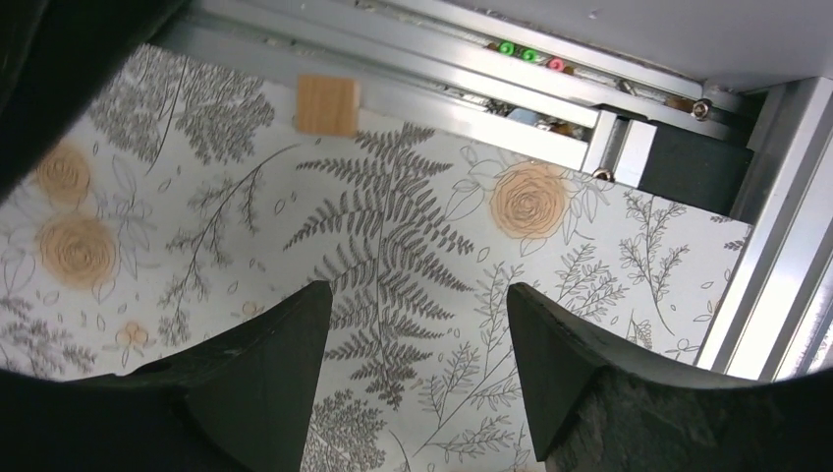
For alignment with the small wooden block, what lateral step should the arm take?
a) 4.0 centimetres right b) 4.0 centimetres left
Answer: b
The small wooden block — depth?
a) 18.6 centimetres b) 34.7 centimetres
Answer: a
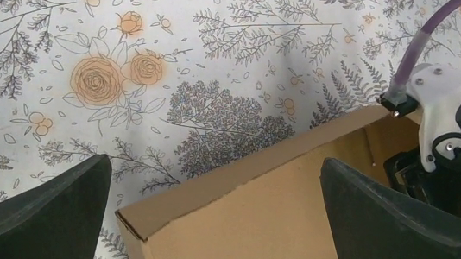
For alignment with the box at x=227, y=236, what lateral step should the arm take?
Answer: 0.6 centimetres right
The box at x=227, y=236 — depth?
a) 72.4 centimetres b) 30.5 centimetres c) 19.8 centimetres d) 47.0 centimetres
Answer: b
